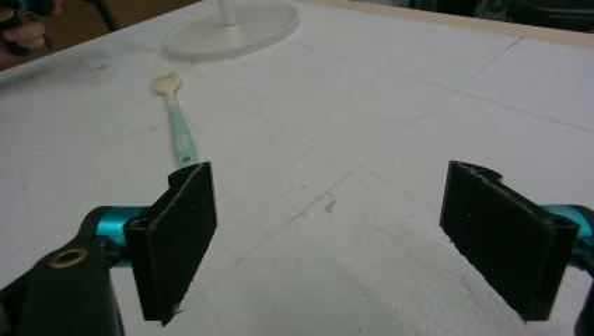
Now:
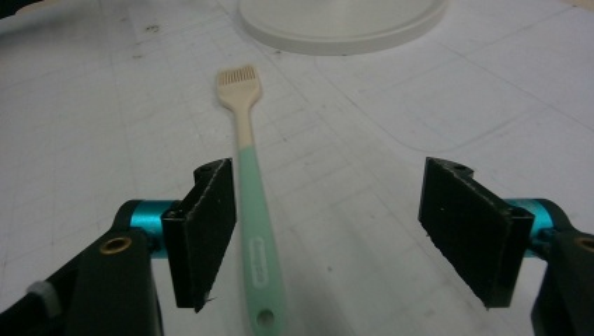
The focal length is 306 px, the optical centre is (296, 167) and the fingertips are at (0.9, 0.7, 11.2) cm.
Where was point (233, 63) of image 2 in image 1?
[162, 74]
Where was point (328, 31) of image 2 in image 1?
[223, 45]
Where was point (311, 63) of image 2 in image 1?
[214, 65]
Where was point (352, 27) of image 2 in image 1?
[239, 40]
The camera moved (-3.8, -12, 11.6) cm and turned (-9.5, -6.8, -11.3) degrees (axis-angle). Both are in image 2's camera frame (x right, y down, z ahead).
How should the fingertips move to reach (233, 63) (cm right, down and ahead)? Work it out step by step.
In image 1: (162, 74)
Lens distortion: small
Corrected for the turn = (162, 74) rotated by (9.5, 6.8, 11.3) degrees = (221, -2)
Disparity in y = -2 - 63 = -65 px
Pixels from centre = -2 - 167 = -169 px
Depth = (focal length * move down - pixels from centre * move ahead) / disparity = (306 * (-12) - (-169) * 11.6) / (-65) = (-3672 - (-1960.4)) / (-65) = -1711.6 / (-65) = 26.3 cm
Right of the camera = (x - centre x) * depth / focal length = (233 - 296) * 26.3 / 306 = -5.4 cm
Down from the camera = (y - centre y) * depth / focal length = (63 - 167) * 26.3 / 306 = -8.9 cm
From the fingertips = (right, down, depth) - fingertips = (-5.4, -8.9, 26.3) - (0.9, 0.7, 11.2) = (-6.3, -9.6, 15.1) cm
Between the fingers? no
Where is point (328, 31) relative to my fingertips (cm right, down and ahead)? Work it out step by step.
In image 1: (223, 45)
Lens distortion: small
Corrected for the turn = (223, 45) rotated by (9.5, 6.8, 11.3) degrees = (288, -25)
Disparity in y = -25 - 31 = -56 px
Pixels from centre = -25 - 167 = -192 px
Depth = (focal length * move down - pixels from centre * move ahead) / disparity = (306 * (-12) - (-192) * 11.6) / (-56) = (-3672 - (-2227.2)) / (-56) = -1444.8 / (-56) = 25.8 cm
Right of the camera = (x - centre x) * depth / focal length = (328 - 296) * 25.8 / 306 = 2.7 cm
Down from the camera = (y - centre y) * depth / focal length = (31 - 167) * 25.8 / 306 = -11.5 cm
From the fingertips = (right, down, depth) - fingertips = (2.7, -11.5, 25.8) - (0.9, 0.7, 11.2) = (1.8, -12.2, 14.6) cm
Between the fingers? no
